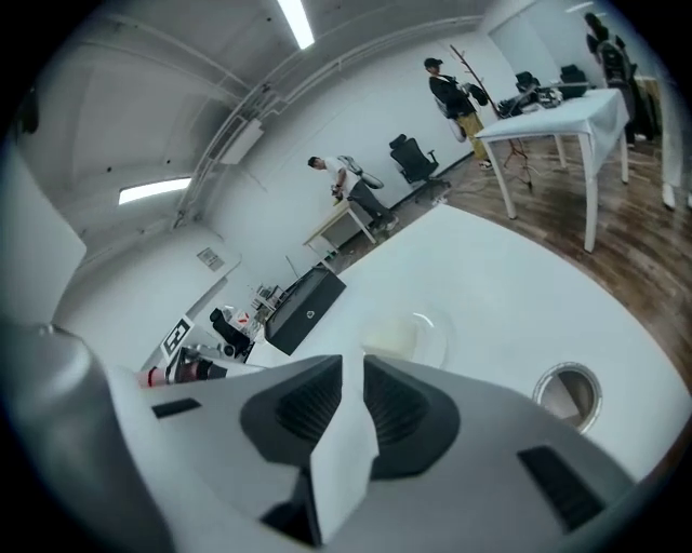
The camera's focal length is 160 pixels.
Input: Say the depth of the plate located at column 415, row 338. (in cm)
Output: About 19.9cm.
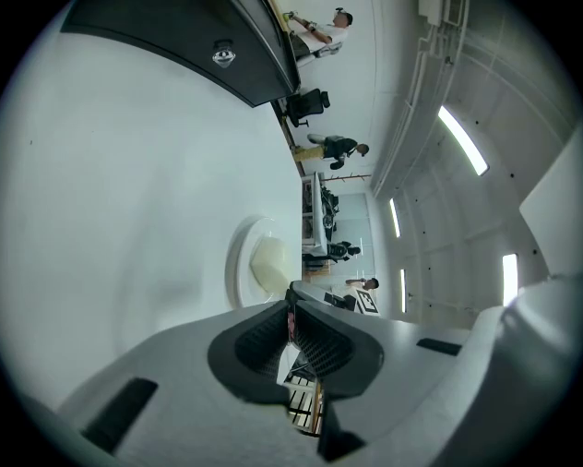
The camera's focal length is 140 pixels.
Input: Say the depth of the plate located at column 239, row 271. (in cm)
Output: About 14.2cm.
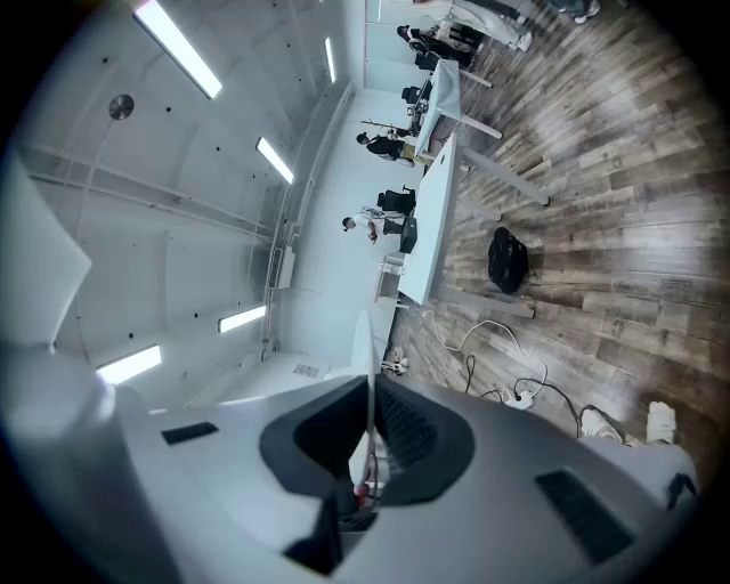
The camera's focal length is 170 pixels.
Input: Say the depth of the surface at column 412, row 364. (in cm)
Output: About 252.1cm.
